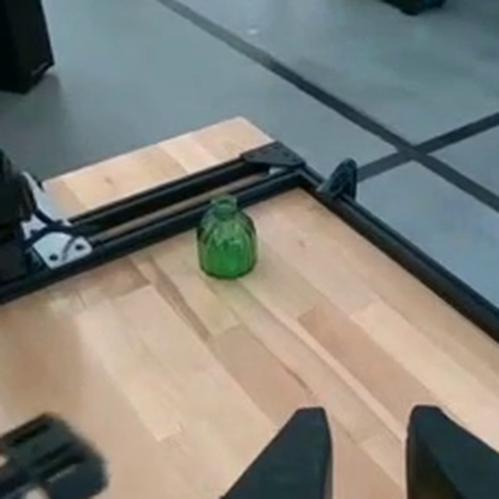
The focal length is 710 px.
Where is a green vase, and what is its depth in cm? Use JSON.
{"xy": [224, 226], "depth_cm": 74.5}
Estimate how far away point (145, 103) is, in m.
2.881
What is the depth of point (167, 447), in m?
0.613
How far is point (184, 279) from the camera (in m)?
0.774
